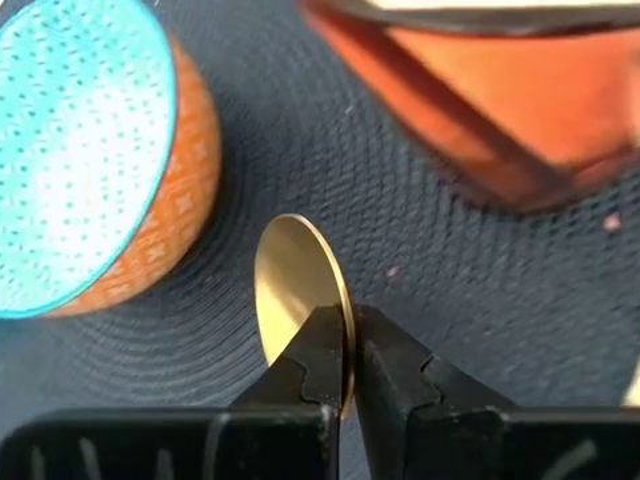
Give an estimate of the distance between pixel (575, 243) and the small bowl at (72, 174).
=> 164 mm
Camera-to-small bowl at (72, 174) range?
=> 140 mm
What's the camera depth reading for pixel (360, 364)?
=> 91 mm
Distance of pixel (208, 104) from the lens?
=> 154 mm
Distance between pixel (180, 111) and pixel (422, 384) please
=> 110 mm
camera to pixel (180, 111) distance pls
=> 134 mm
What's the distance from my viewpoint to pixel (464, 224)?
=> 149 mm
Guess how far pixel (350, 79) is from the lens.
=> 175 mm
